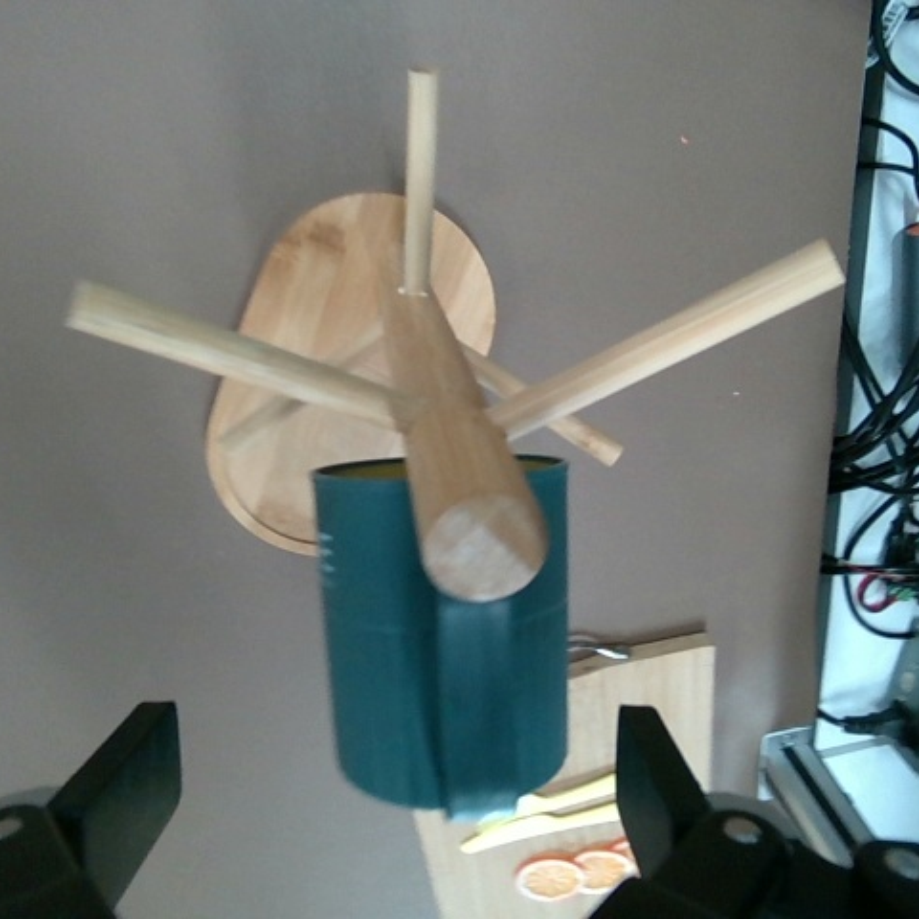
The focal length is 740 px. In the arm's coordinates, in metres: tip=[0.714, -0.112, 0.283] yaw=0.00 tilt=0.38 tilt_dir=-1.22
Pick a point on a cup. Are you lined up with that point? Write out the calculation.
Cup: at (443, 632)
Going straight down, the gripper lands at: (385, 639)
Error right in the picture ≈ 0.013 m
Error up in the picture ≈ 0.019 m
Picture right, in the arm's axes = (cos(yaw), sin(yaw)) = (cos(0.00), sin(0.00)) = (1.000, 0.000)
Picture up, in the arm's axes = (-sin(yaw), cos(yaw)) = (0.000, 1.000)
Move = error right × picture right + error up × picture up = 0.013 × (1.000, 0.000) + 0.019 × (0.000, 1.000) = (0.013, 0.019) m
New position = tip + move = (0.714, -0.112) + (0.013, 0.019) = (0.727, -0.093) m
Length of the move = √(0.013² + 0.019²) = 0.023 m
Lined up (within 0.02 m)? 0.023 ≥ 0.02, so no
